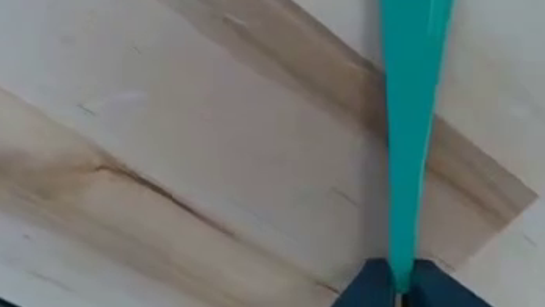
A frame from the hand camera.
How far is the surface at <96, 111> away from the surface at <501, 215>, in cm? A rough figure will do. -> roughly 7 cm
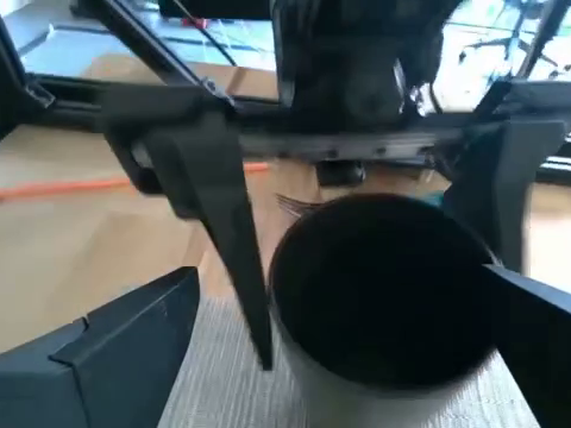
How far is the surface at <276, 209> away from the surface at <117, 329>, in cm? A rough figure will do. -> roughly 27 cm
